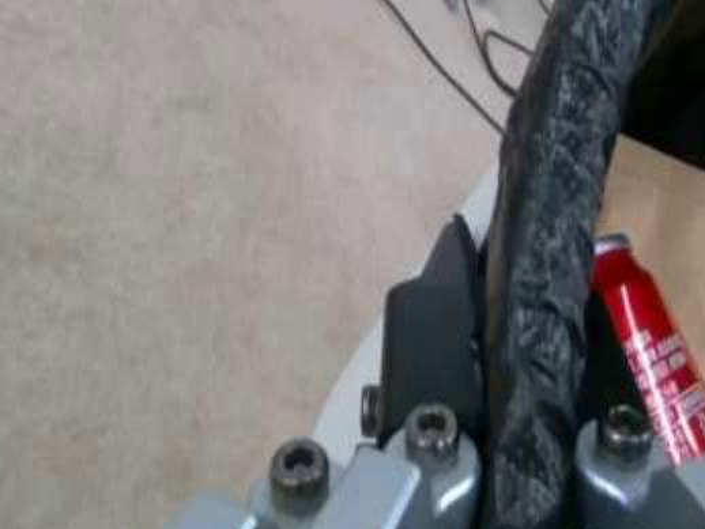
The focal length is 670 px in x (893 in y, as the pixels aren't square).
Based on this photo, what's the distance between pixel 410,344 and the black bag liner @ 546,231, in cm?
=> 2.6 centimetres
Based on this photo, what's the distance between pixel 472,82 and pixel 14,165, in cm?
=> 75.4 centimetres
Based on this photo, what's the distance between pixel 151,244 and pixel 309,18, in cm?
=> 47.8 centimetres
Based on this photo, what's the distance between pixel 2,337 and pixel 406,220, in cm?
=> 47.2 centimetres
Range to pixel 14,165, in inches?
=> 26.3 inches
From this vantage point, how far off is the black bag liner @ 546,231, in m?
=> 0.094 metres
